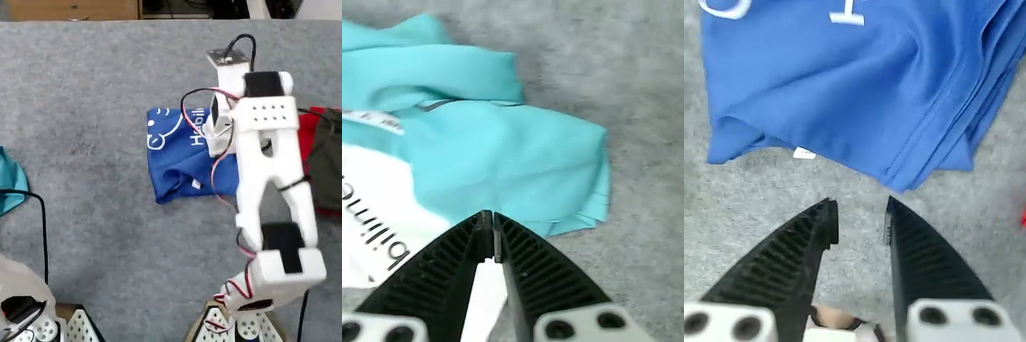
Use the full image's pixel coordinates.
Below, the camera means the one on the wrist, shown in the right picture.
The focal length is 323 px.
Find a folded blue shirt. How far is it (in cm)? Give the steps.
Position in the image: (848, 92)
Edges: (707, 96), (1005, 96)
Apparent size = 1005 − 707 = 298 px
Actual size ≈ 18.0 cm
Depth = focal length × actual size / apparent size = 323 × 18.0 / 298 = 19.5 cm
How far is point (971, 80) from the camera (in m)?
0.18
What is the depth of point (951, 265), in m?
0.10
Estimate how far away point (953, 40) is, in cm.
17.8
